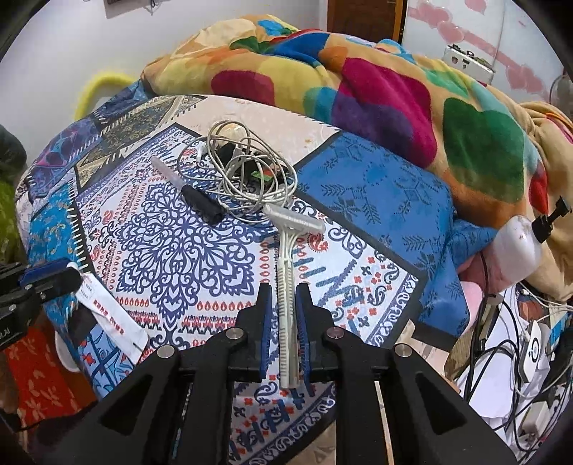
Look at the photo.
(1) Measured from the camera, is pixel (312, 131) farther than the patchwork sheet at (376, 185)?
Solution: Yes.
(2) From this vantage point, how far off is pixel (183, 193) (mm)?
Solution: 167 millimeters.
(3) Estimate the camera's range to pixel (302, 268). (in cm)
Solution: 13.5 centimeters.
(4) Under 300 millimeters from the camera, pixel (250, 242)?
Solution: Yes.
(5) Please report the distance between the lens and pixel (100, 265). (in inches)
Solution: 5.6 inches.
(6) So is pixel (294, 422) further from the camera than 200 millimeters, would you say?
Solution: No.
